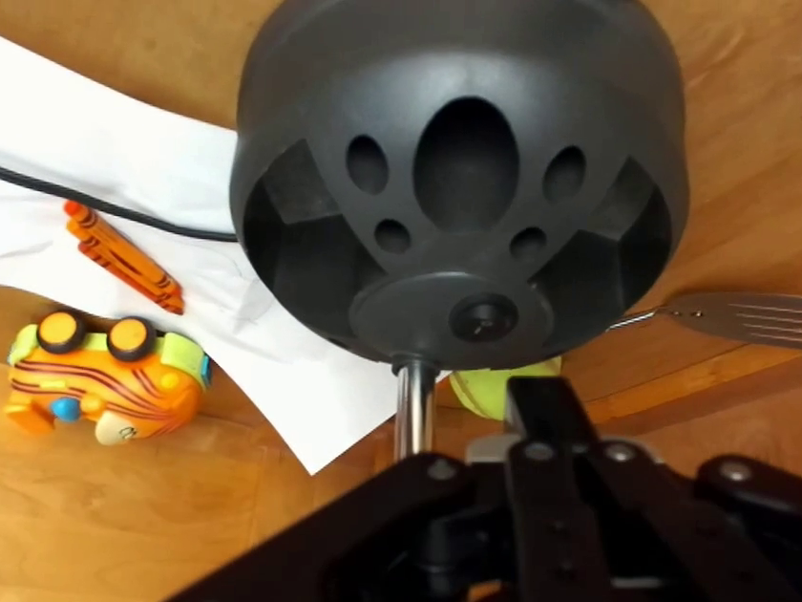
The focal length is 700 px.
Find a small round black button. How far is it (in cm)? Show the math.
Location: (483, 317)
Endpoints: (451, 327), (517, 311)
Apparent size = sqrt((517 - 451)^2 + (327 - 311)^2) = 68 px
True size ≈ 2.2 cm
Depth = focal length * true size / apparent size = 700 * 2.2 / 68 = 22.6 cm
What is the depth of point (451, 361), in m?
0.256
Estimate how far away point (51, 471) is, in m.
0.528
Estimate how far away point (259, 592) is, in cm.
9.1
